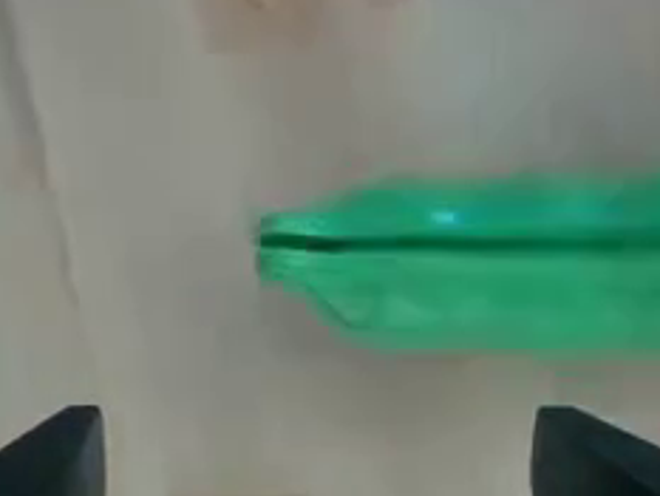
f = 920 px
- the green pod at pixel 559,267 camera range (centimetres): 15.1
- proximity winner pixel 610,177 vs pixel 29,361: pixel 610,177
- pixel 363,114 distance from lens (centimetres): 18.5
